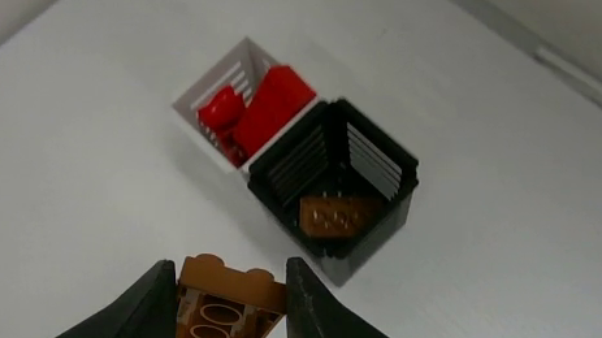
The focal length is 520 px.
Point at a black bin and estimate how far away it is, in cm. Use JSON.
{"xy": [333, 154], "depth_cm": 40.3}
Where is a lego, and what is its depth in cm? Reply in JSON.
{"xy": [229, 311], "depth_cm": 15.5}
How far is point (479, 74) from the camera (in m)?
0.433
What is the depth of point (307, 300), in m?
0.106
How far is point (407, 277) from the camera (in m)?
0.391
